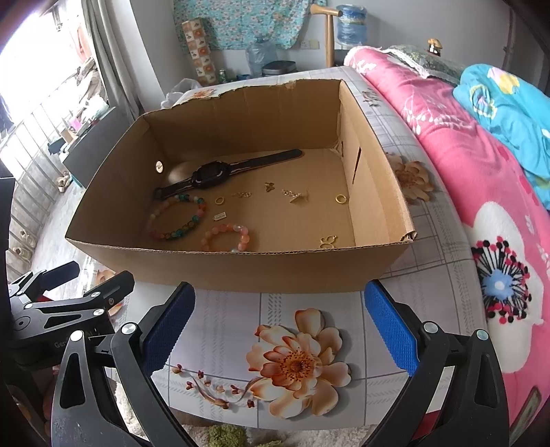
The floral worktop at (x=240, y=326) closer than 0.08 m to the lens? Don't guess: give 'None' if it isn't shown.
no
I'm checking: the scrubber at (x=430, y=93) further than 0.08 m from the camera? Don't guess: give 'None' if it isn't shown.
None
